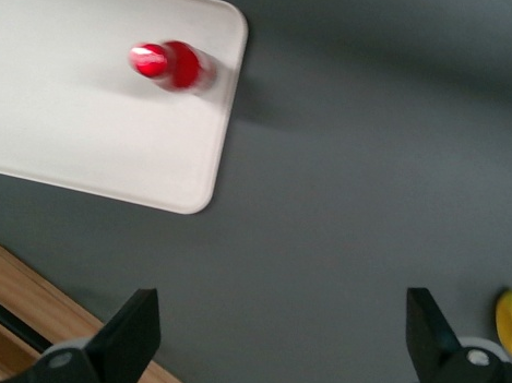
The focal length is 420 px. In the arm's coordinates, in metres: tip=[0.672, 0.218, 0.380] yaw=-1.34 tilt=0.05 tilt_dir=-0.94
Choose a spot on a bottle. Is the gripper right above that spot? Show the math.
Bottle: pixel (170, 67)
Spot straight below the gripper: (283, 161)
Offset right in the image ≈ -0.092 m
Offset up in the image ≈ 0.106 m
Image right, in the arm's axes = (cos(yaw), sin(yaw)) = (cos(-1.34), sin(-1.34)) = (0.229, -0.973)
Image up, in the arm's axes = (-sin(yaw), cos(yaw)) = (0.973, 0.229)
Move = offset right * image right + offset up * image up = -0.092 * (0.229, -0.973) + 0.106 * (0.973, 0.229) = (0.082, 0.114) m
Target = tip + move = (0.672, 0.218) + (0.082, 0.114) = (0.754, 0.332) m
Length of the move = sqrt(0.082^2 + 0.114^2) = 0.140 m
Lined up (within 0.02 m)? 0.140 >= 0.02, so no
